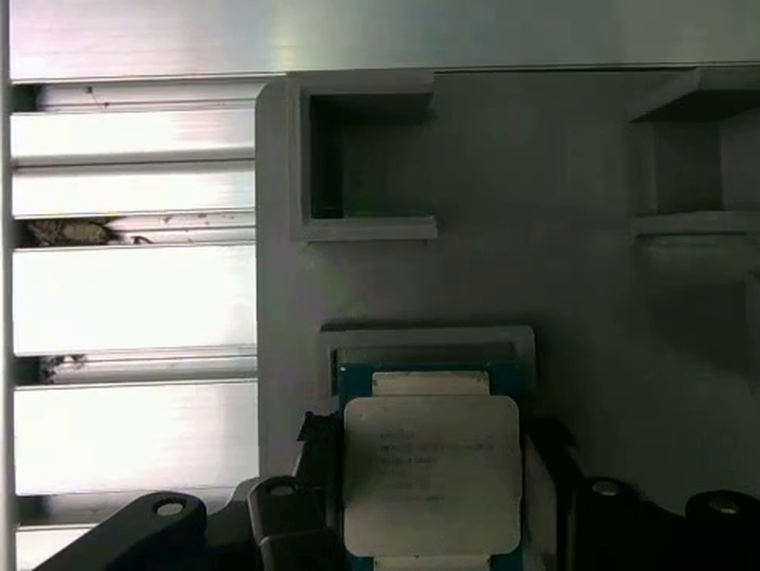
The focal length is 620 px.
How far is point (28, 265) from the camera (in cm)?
17.8
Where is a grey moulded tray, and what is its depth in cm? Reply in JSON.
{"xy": [734, 144], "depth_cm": 17.2}
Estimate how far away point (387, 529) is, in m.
0.143
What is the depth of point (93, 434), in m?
0.177
